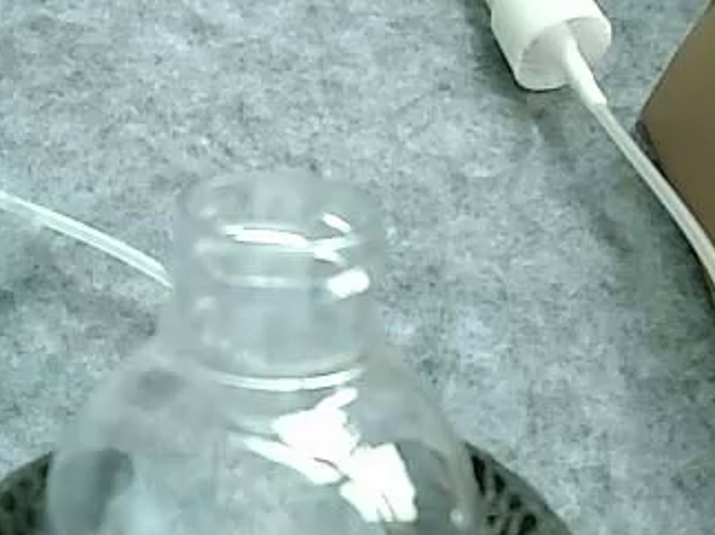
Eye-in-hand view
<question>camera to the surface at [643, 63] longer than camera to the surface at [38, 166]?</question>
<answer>Yes.</answer>
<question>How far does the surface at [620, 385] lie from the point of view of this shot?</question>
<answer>Approx. 0.20 meters.</answer>
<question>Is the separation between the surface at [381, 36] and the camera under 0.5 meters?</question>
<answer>Yes.</answer>
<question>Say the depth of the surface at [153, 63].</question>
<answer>Approx. 0.22 meters.</answer>
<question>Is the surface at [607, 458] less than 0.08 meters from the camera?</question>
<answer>No.</answer>
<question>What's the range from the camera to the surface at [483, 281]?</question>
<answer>Approx. 0.21 meters.</answer>
